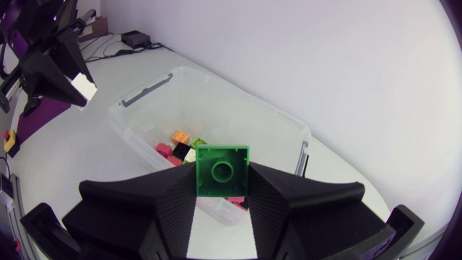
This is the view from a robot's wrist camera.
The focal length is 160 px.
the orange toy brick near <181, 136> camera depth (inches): 15
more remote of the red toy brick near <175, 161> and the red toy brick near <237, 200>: red toy brick near <175, 161>
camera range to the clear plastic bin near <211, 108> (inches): 13
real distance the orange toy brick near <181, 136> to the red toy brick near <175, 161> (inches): 3
